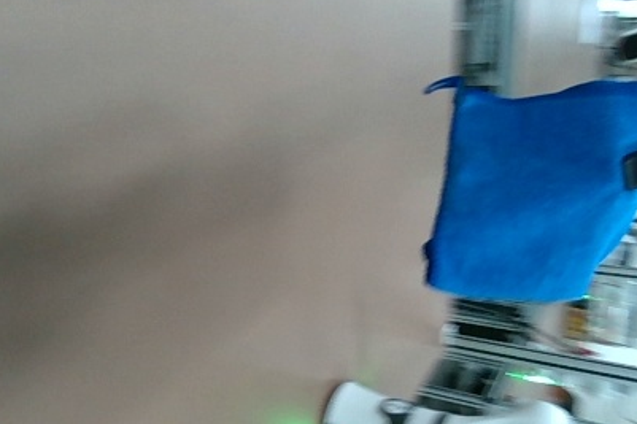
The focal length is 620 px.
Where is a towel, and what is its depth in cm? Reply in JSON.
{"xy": [537, 205], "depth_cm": 45.5}
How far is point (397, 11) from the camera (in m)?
1.154
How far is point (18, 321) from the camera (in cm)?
53.9
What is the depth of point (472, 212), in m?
0.472
